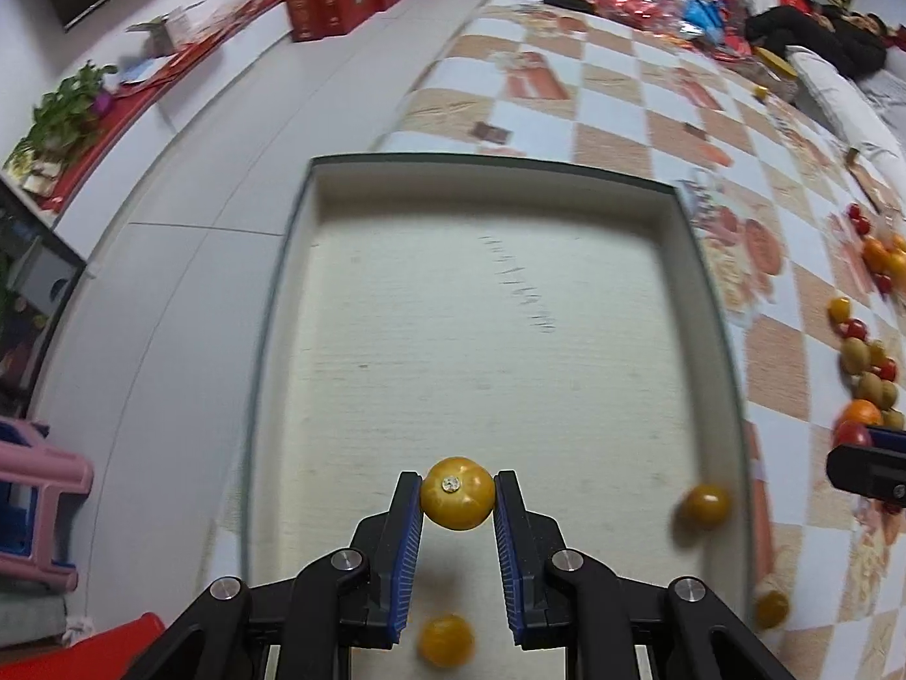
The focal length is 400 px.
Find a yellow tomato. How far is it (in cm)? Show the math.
Pixel: (455, 488)
Endpoints: (439, 525), (475, 464)
Apparent span = √((475 − 439)² + (525 − 464)²) = 71 px
Physical span ≈ 2.1 cm
Depth = focal length × physical span / apparent span = 400 × 2.1 / 71 = 11.8 cm
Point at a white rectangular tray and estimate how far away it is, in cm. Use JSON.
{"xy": [521, 315], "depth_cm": 19.3}
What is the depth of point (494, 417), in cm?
17.7
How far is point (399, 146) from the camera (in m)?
0.236
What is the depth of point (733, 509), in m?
0.148
